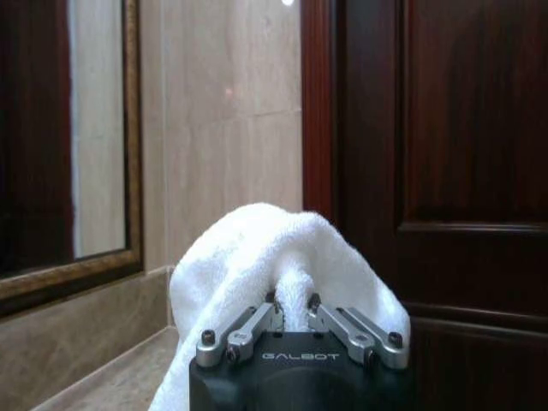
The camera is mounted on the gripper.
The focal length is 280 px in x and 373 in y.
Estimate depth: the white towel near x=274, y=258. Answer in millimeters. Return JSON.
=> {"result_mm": 208}
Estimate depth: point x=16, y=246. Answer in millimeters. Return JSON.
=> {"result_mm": 1001}
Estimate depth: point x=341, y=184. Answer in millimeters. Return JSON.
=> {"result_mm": 649}
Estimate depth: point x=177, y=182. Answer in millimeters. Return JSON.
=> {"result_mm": 748}
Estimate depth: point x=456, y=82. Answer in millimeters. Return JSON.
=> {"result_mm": 610}
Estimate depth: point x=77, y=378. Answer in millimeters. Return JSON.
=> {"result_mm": 524}
